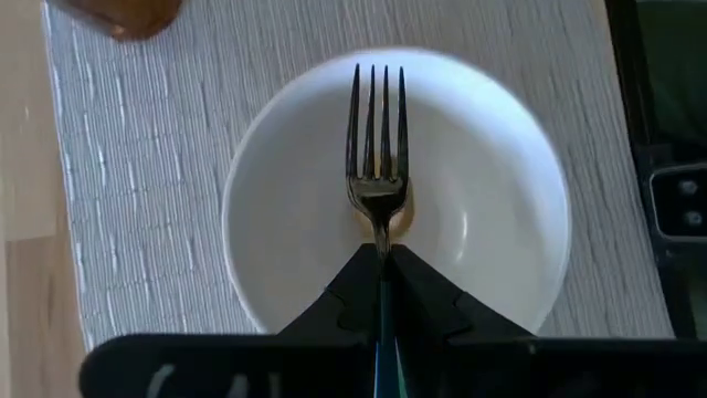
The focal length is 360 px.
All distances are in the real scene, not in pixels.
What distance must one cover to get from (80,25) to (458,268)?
27.4 centimetres

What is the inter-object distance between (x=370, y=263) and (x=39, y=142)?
23.6cm

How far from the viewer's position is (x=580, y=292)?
23.3 cm

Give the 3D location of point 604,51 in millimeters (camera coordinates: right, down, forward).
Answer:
(174, -106, 248)

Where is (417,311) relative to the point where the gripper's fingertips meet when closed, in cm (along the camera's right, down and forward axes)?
(0.2, 0.3, -3.7)

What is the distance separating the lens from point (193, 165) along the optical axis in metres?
0.219

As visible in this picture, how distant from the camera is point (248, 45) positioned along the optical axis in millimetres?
227

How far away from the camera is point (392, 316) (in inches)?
3.49

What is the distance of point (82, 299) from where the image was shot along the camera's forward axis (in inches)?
8.21

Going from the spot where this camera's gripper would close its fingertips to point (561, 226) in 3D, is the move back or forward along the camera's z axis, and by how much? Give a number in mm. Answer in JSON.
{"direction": "forward", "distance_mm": 51}

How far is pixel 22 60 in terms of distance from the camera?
216 mm

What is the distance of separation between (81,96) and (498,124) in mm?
243

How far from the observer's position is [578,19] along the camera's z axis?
0.814 feet

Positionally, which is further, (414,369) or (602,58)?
(602,58)

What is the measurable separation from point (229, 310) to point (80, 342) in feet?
0.288

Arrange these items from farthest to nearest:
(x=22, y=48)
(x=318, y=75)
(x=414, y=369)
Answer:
(x=22, y=48), (x=318, y=75), (x=414, y=369)

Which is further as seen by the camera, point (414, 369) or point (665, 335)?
point (665, 335)

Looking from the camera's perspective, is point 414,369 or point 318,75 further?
point 318,75

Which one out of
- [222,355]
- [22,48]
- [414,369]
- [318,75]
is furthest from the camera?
[22,48]

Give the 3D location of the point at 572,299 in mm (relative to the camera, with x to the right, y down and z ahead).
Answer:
(142, 63, 232)

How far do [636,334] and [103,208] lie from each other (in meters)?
0.348

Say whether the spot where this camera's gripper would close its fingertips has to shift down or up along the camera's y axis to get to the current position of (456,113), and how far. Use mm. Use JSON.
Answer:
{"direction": "up", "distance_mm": 64}

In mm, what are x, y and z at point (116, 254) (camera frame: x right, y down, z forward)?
(-143, 31, 211)

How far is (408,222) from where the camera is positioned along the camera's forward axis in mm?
217

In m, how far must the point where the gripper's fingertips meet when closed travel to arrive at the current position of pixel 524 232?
0.098

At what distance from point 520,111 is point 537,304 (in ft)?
0.286

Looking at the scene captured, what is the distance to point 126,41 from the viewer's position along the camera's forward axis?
0.727 feet
